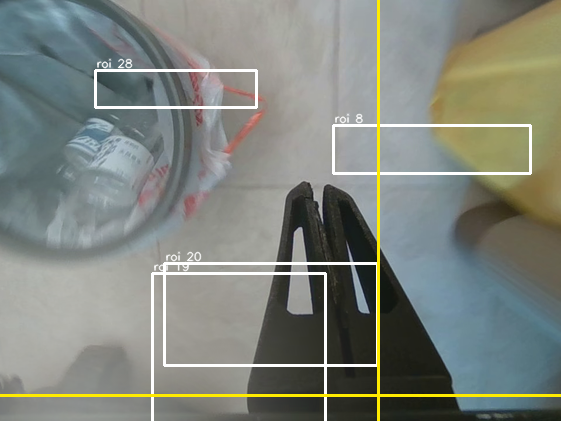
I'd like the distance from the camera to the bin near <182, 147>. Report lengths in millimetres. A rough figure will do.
354 millimetres

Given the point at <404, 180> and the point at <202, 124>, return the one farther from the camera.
The point at <404, 180>

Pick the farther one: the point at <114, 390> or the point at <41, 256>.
The point at <114, 390>

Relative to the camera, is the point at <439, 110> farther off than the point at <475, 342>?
No

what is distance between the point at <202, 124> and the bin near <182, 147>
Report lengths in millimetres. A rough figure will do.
35 millimetres

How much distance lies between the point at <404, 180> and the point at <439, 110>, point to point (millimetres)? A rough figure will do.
124 millimetres

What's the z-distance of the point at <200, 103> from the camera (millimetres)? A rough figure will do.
366 millimetres

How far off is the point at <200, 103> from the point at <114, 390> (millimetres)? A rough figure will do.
525 millimetres

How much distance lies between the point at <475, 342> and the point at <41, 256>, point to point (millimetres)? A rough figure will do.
722 millimetres

